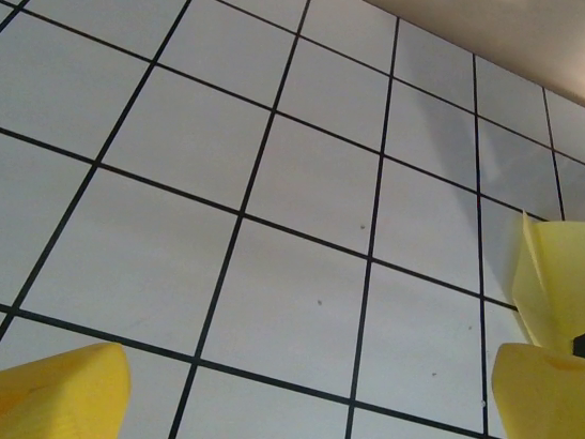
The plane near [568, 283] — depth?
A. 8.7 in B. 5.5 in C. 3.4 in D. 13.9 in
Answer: D.
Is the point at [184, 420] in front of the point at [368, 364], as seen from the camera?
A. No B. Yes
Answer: B.
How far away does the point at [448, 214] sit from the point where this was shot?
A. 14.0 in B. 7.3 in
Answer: A.
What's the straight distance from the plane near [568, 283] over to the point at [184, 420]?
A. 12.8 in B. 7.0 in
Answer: A.
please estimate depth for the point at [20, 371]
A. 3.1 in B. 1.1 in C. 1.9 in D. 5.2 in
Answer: A.
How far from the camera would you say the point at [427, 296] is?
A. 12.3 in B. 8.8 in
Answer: A.
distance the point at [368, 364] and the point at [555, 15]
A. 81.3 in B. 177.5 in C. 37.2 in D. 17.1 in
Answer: D.
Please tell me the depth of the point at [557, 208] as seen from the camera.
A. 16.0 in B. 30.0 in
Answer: A.
